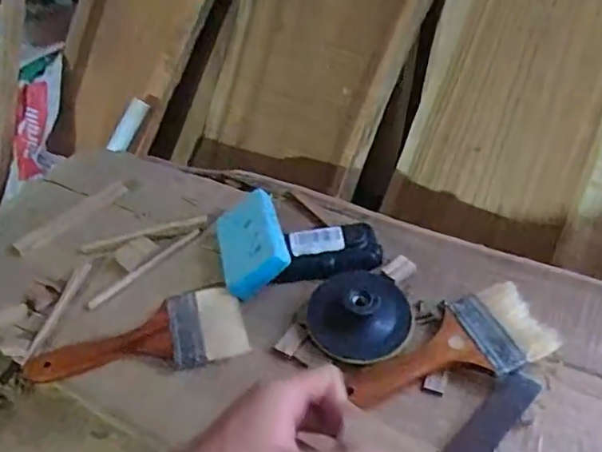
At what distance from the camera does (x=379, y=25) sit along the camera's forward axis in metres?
0.718

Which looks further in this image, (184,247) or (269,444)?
(184,247)

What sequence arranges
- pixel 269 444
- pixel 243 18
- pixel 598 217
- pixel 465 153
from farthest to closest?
pixel 243 18 > pixel 465 153 > pixel 598 217 > pixel 269 444

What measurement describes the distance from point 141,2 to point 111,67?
0.353ft

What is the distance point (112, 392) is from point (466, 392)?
0.282m

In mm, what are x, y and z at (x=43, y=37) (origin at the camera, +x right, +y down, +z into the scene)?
(-498, -364, 1122)

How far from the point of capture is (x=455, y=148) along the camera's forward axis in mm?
689

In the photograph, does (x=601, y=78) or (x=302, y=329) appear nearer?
(x=302, y=329)

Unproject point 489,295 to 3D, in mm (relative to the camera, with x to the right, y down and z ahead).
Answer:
(161, 60, 494)

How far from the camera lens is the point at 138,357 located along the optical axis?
49.6 cm

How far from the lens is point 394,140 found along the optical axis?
2.504 feet

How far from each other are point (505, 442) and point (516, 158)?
339 millimetres

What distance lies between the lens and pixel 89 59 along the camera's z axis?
90.4cm

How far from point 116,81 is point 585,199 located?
670 millimetres

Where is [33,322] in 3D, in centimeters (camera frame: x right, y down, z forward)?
(-25.3, 9.1, 54.7)

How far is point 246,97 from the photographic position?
31.73 inches

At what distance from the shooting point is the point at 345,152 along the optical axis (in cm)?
74.1

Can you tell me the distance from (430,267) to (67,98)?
2.180 feet

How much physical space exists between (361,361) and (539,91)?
0.370m

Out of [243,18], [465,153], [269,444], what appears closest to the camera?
[269,444]

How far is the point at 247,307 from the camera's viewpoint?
0.515m

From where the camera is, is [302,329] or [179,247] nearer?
[302,329]

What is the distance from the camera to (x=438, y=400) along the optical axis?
0.443 metres
